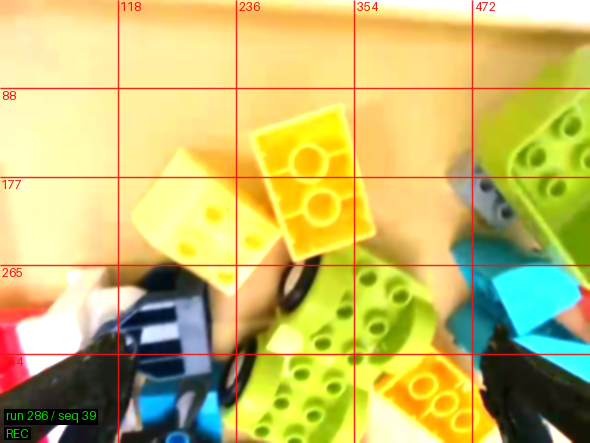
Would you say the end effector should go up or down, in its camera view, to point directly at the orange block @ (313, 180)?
up
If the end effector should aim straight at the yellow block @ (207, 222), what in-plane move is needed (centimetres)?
3.5 centimeters left, 1.6 centimeters up
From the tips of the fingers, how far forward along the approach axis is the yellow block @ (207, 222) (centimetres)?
4.6 centimeters
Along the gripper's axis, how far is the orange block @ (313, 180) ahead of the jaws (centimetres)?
5.3 centimeters
